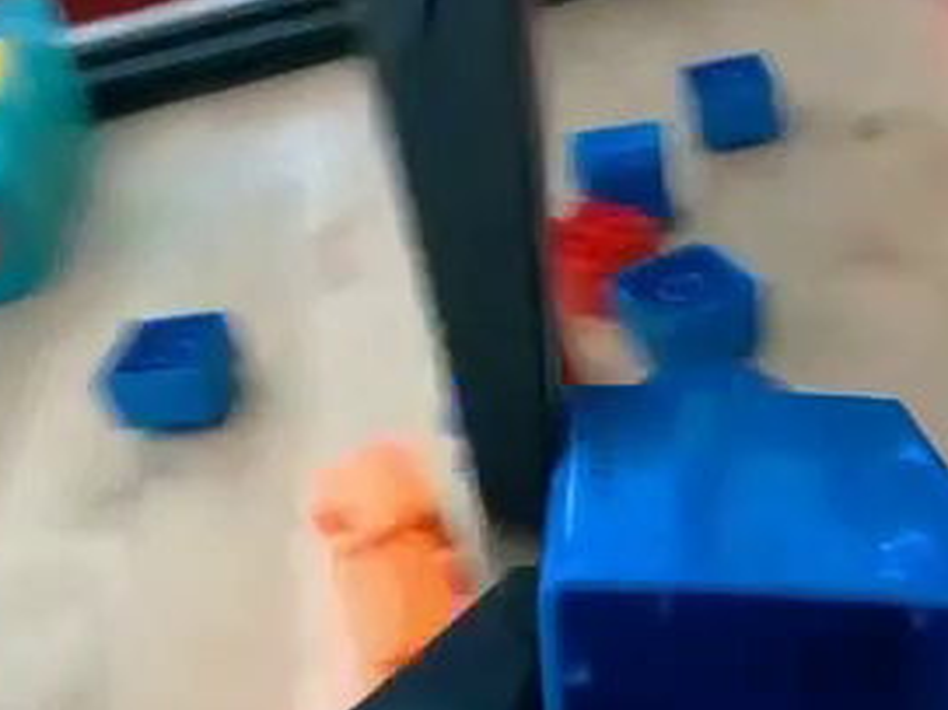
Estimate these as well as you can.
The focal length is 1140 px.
Question: To crop the blue block located at x=785, y=596 out of the photo while keeping the blue brick located at x=173, y=368, which edge should you trim from: bottom or top?
Answer: bottom

Question: Were the wrist camera rolled upside down about its lens axis, would the blue brick located at x=173, y=368 show up to the left or right of the blue block located at x=785, y=596?
Answer: right

Question: Cutting the photo along a vertical line between the blue block located at x=785, y=596 and the blue brick located at x=173, y=368, which half, right or left, would the blue block located at x=785, y=596 end up in?
Answer: right

Question: In a y-up frame laid over the photo, is the y component of the offset vector from the blue block located at x=785, y=596 toward the blue brick located at x=173, y=368 negative or positive?
Answer: positive

